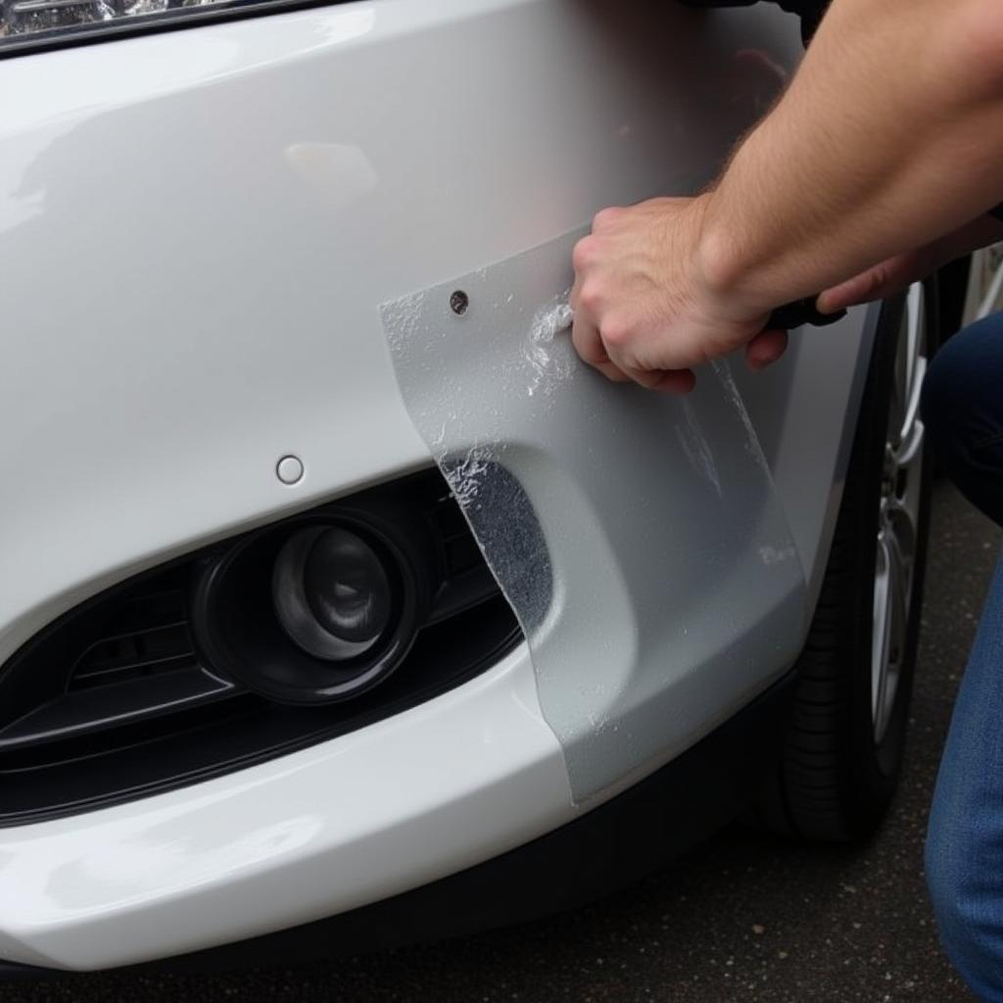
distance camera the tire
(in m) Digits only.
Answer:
2.11
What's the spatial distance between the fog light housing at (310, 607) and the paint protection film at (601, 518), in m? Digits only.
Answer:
0.23
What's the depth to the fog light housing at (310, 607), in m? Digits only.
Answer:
1.80
